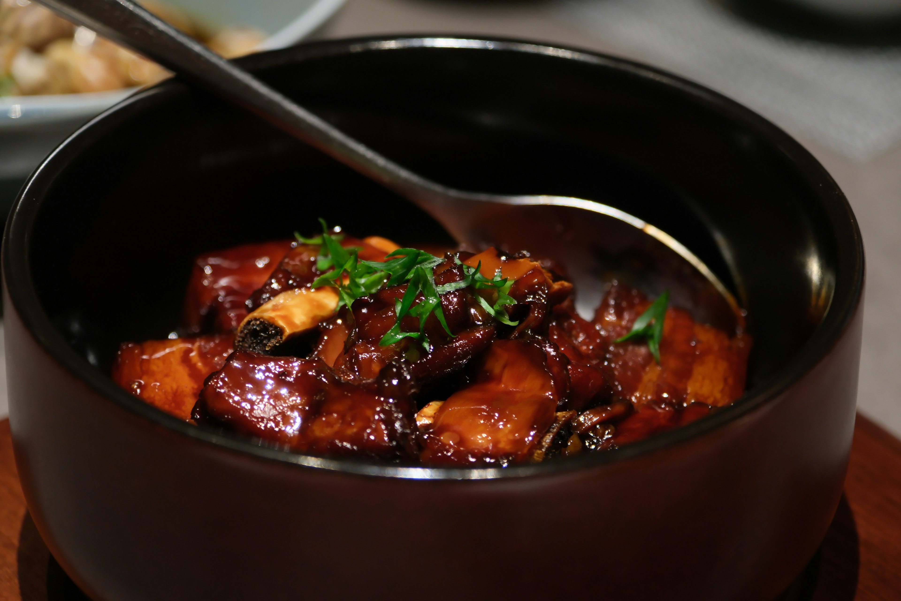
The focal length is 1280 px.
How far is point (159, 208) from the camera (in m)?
0.290
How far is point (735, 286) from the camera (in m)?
0.300
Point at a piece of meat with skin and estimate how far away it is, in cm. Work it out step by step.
Pixel: (314, 406)
Endpoints: (204, 388), (414, 426)
Size in the image = √((414 − 204)² + (426 − 388)²) = 213 px
Real size ≈ 3.9 cm
Depth = focal length × real size ÷ size in the image = 1280 × 3.9 ÷ 213 = 23.4 cm
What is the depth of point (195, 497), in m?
0.197
